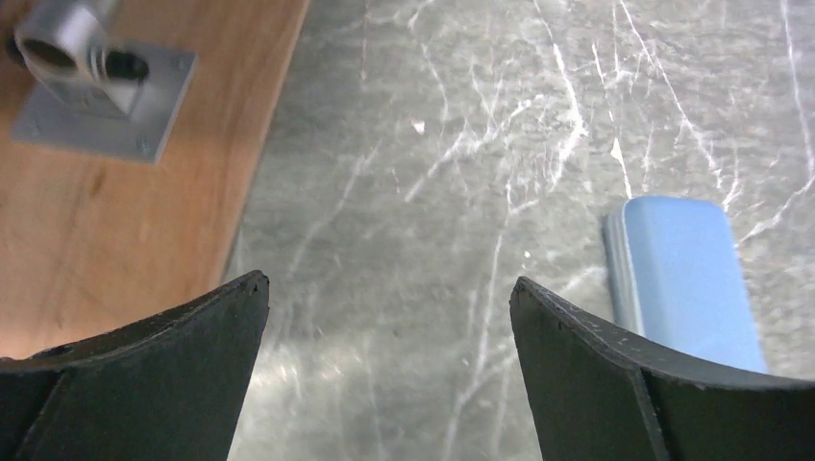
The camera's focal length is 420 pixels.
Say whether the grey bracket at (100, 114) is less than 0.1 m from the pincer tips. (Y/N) N
